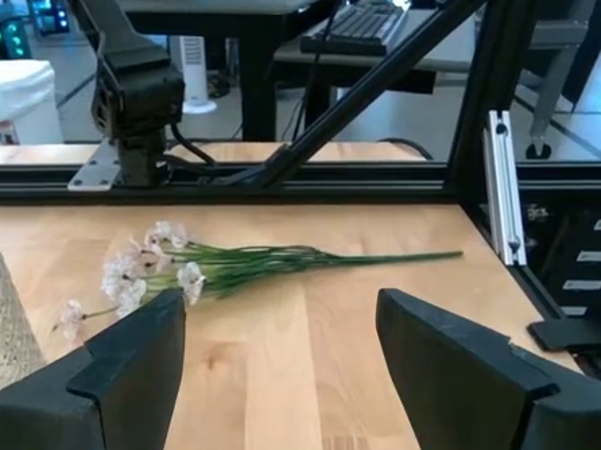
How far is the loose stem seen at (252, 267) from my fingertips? About 266 mm.
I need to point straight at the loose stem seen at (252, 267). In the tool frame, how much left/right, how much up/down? 2 mm left; 95 mm down.
